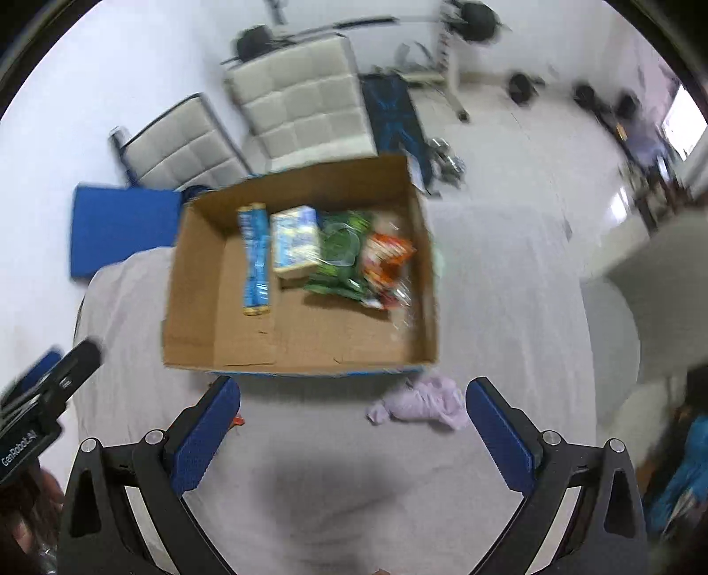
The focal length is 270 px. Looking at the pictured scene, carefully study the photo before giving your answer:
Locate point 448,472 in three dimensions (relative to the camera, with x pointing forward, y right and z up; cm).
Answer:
(28.5, 12.4, -22.1)

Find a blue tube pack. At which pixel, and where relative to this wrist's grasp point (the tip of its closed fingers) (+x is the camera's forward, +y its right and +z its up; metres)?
[255,261], offset (0.265, -0.146, 0.095)

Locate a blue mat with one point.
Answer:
(120, 226)

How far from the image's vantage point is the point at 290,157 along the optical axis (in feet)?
2.976

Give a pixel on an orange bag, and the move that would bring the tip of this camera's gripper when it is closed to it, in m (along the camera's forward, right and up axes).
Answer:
[387,257], offset (0.194, 0.042, 0.088)

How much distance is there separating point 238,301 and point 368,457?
0.299m

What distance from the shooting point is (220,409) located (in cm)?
9.0

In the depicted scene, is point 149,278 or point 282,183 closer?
point 282,183

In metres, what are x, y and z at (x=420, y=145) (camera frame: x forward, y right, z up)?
(1.161, 0.337, 0.762)

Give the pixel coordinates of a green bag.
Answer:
(341,261)

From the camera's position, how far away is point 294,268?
1.176 feet

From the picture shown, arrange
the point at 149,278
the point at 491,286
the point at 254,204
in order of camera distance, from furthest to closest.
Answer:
the point at 149,278
the point at 254,204
the point at 491,286

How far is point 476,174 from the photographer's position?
3.943ft

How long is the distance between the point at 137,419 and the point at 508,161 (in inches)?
72.49

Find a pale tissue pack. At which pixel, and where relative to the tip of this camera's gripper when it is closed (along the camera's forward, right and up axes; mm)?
(295,241), offset (232, -77, 116)

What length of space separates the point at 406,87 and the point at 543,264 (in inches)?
59.91

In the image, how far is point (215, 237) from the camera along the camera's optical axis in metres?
0.415

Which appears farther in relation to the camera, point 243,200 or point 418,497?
point 243,200

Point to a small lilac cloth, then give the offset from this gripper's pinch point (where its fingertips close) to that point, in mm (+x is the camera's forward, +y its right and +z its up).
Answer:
(425, 403), offset (190, 92, -93)

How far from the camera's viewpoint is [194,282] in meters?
0.365

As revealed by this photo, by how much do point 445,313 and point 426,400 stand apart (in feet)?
0.378

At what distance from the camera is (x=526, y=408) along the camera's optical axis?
28.6 centimetres

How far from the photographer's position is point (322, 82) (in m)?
0.667
